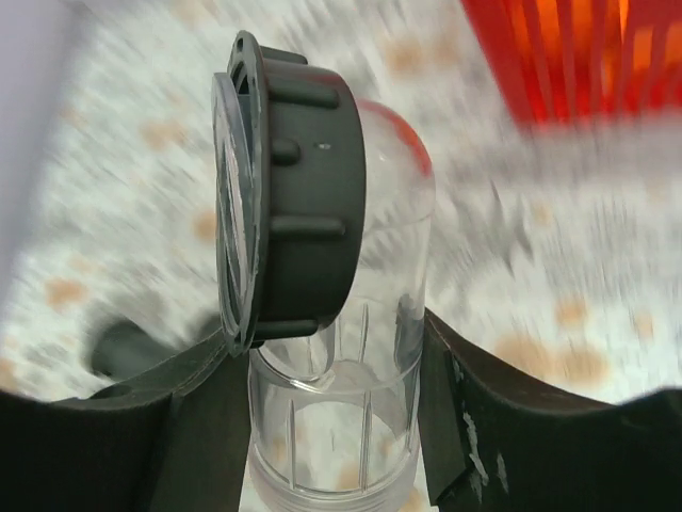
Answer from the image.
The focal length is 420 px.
Calculate the distance from the spot at column 191, row 415 to the spot at column 375, row 426. Report lengths in cm.
5.7 cm
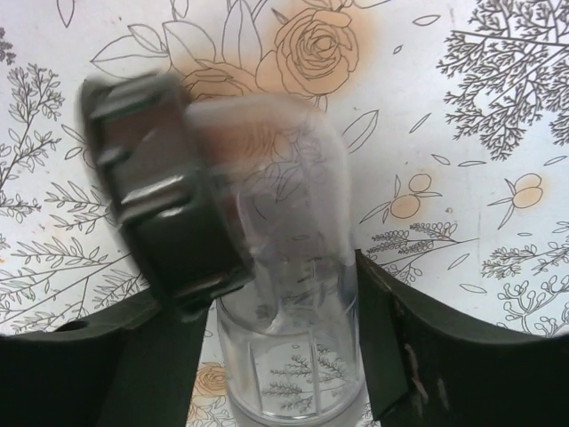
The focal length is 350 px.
Calculate the distance from the spot at column 165, row 305 to the spot at column 336, row 157. Report lengths in cm.
7.6 cm
